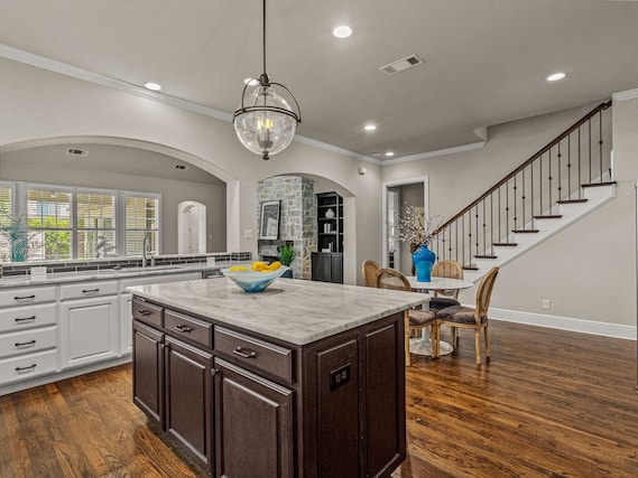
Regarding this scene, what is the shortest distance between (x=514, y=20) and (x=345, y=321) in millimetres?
2659

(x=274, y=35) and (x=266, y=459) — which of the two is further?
(x=274, y=35)

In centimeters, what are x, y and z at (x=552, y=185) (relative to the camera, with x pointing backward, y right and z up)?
(-532, 348, 80)

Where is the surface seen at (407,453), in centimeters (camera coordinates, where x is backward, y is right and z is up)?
(-206, 51, -124)

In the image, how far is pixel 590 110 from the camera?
4912 millimetres

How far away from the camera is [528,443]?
2.12 meters

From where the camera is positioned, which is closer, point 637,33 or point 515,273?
point 637,33

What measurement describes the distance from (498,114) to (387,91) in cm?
176

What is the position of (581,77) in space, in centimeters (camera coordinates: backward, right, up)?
(-365, 269, 165)

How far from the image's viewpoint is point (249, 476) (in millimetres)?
1509

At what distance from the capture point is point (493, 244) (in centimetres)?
528

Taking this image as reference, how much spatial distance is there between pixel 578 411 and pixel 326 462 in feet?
6.99

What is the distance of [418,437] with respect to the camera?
87.2 inches

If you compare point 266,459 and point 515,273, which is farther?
point 515,273

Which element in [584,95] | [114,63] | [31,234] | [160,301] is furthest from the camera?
[31,234]

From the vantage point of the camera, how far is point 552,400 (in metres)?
2.68

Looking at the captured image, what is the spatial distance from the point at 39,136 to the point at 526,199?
20.3 feet

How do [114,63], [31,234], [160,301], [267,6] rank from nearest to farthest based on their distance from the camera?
[160,301] → [267,6] → [114,63] → [31,234]

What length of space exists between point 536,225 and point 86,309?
5.43 metres

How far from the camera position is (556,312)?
4745 mm

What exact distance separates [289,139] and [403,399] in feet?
5.58

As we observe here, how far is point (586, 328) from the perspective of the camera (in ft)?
14.7

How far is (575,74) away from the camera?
141 inches
